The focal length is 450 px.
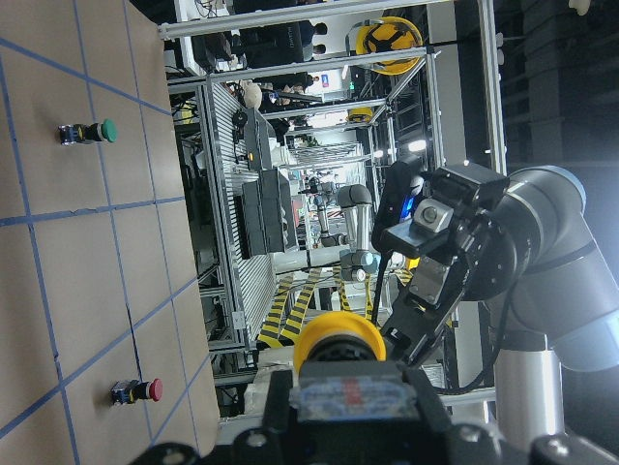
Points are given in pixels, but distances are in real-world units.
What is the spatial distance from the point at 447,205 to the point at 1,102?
603mm

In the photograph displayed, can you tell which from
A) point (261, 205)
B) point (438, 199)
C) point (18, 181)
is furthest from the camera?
point (261, 205)

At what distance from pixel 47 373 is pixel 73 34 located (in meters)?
0.566

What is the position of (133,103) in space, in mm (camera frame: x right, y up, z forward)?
(-405, 298, 1019)

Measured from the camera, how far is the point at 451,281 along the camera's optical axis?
28.1 cm

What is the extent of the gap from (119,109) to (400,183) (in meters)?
0.780

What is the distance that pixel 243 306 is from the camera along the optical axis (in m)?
1.981

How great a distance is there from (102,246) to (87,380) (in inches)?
9.01

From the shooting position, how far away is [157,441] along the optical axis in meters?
0.929

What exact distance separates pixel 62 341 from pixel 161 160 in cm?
60.4

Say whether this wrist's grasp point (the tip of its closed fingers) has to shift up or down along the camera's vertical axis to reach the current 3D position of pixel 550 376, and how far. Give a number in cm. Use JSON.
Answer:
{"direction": "down", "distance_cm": 10.4}

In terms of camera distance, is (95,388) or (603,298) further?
(95,388)

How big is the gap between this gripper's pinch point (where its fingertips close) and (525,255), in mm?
202

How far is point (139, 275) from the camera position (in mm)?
943

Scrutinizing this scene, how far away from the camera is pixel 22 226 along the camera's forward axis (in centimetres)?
59.7

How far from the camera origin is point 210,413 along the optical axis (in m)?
1.310

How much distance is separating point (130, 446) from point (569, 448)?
879mm

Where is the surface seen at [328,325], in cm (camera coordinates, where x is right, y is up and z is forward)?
(0.7, -3.7, 18.4)

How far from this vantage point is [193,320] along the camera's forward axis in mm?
1268

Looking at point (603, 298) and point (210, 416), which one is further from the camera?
point (210, 416)

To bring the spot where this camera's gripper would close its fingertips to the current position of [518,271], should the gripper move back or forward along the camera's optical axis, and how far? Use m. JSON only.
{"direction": "forward", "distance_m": 0.142}

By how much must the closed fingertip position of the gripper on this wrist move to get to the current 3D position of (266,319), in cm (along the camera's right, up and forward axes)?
(-27.0, -41.9, 236.0)

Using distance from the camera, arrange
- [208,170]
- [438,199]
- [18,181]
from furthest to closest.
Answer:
[208,170], [18,181], [438,199]

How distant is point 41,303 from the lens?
0.615 m

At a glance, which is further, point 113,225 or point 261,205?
point 261,205

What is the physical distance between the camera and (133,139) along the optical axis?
39.17 inches

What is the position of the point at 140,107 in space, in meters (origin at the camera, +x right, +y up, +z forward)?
(-0.404, 0.300, 1.057)
